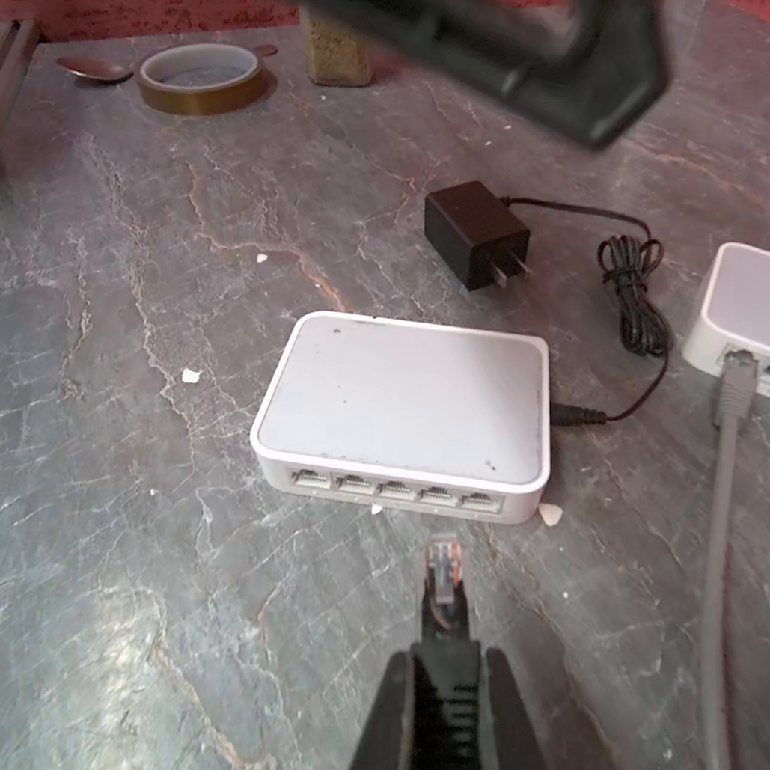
Sweeping your gaze up the frame from its lower edge, which would you notice first, the port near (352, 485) or the plug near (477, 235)?
The port
From the camera's view, to catch the port before it topples sideways into the plug, put the support on its left or right side?
Right
In the camera image, the port is absent from which side of the plug: right or left?
Right
